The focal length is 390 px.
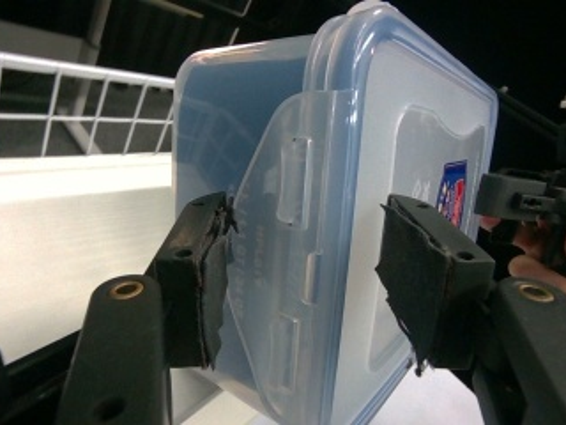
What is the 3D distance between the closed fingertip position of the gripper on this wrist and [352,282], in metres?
0.022

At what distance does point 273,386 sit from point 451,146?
15.5cm

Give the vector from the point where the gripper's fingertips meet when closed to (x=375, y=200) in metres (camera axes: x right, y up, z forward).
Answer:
(0.022, 0.005, 0.005)

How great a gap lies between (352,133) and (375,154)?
0.065ft

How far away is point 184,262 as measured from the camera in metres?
0.076

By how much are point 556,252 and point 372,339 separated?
0.206 meters

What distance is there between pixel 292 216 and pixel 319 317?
0.095 ft

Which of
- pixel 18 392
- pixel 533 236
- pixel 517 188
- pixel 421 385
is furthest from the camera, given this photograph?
pixel 421 385

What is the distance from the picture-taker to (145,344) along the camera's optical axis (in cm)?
5.6

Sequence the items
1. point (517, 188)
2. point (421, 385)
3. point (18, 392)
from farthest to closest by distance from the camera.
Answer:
point (421, 385) > point (517, 188) > point (18, 392)

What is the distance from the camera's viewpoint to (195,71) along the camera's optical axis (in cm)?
14.4

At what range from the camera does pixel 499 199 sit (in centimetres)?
22.0

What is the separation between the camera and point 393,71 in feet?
0.375

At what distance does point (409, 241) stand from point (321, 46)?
0.052 meters

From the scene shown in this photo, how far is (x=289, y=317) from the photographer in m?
0.117

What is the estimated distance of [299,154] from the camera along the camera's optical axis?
0.099 metres

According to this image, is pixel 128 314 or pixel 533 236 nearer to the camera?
pixel 128 314

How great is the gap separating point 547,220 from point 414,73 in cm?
15.7

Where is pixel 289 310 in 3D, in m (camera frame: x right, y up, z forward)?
(0.002, -0.030, 0.117)

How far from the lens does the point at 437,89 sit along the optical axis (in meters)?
0.174

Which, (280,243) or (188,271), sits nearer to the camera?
(188,271)

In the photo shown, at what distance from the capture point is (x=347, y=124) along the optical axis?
3.64 inches

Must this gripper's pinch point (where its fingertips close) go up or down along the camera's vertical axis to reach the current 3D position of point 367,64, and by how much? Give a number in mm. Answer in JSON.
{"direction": "up", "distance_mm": 38}

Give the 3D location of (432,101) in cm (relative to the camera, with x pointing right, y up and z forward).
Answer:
(6.6, 4.9, 17.1)

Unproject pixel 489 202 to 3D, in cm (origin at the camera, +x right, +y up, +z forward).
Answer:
(11.8, 0.6, 22.2)

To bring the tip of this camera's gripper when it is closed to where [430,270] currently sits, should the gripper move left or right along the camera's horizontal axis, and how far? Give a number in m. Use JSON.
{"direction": "right", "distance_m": 0.024}
